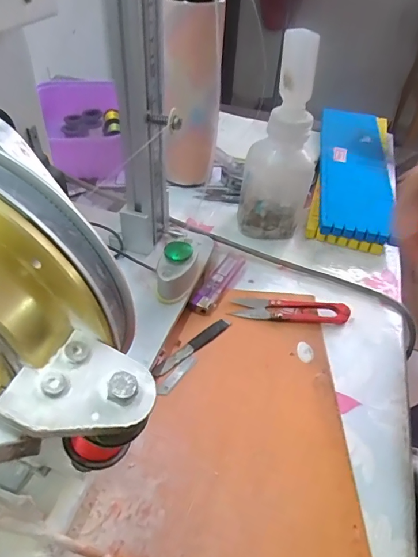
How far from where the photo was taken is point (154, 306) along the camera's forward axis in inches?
13.18

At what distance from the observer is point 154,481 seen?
25.7cm

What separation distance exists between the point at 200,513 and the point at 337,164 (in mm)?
432

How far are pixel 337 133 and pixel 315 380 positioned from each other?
0.385m

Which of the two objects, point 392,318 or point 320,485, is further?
point 392,318

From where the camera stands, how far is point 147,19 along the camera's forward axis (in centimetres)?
26.9

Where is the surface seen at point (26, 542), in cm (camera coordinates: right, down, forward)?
(-9.2, 13.3, 21.1)

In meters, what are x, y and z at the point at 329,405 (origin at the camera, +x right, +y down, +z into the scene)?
(0.087, 0.092, 0.303)

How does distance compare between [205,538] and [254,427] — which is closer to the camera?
[205,538]

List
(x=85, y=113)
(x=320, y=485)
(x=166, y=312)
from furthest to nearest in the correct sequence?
1. (x=85, y=113)
2. (x=166, y=312)
3. (x=320, y=485)

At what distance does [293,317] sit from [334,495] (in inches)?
5.55

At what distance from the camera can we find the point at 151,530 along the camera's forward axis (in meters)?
0.237

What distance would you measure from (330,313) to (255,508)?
177 mm

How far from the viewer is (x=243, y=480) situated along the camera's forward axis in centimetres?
25.9

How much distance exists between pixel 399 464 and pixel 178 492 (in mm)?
147

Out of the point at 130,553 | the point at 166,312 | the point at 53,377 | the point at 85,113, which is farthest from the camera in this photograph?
the point at 85,113

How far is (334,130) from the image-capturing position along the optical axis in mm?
573

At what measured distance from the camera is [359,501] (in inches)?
10.09

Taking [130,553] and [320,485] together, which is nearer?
[130,553]

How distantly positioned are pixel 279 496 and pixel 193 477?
0.053 meters

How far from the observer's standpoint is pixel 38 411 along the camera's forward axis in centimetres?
12.5

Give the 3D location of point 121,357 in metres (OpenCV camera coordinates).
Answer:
(-0.031, 0.028, 0.146)

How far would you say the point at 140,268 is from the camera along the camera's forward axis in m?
0.357
